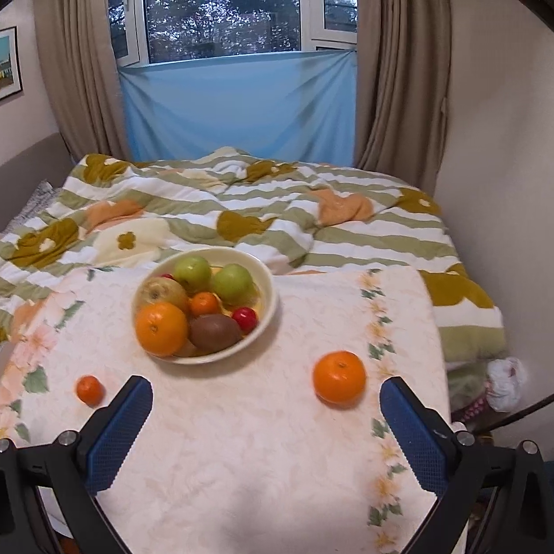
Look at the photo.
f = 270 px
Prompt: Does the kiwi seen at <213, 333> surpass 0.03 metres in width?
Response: yes

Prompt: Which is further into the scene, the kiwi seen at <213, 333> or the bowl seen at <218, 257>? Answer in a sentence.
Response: The farther one is the bowl.

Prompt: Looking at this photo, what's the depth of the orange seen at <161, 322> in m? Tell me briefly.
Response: Looks like 0.26 metres.

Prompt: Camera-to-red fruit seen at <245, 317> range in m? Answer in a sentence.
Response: The depth is 0.32 metres.

